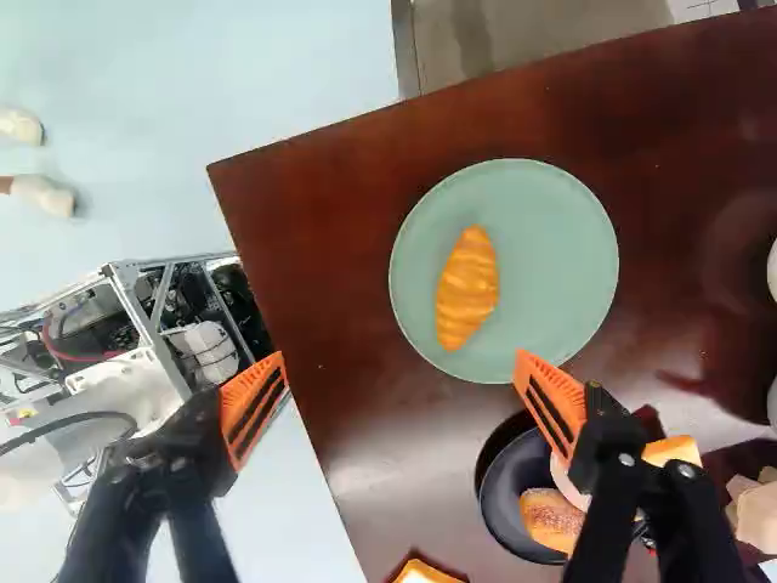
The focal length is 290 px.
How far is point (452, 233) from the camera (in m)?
0.332
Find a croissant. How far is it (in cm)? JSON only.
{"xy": [468, 289], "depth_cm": 30.8}
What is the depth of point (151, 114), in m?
0.982
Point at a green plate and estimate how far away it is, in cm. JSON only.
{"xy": [553, 262], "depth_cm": 33.4}
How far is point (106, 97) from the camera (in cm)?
97.8
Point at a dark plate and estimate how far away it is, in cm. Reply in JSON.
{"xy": [498, 492], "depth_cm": 41.4}
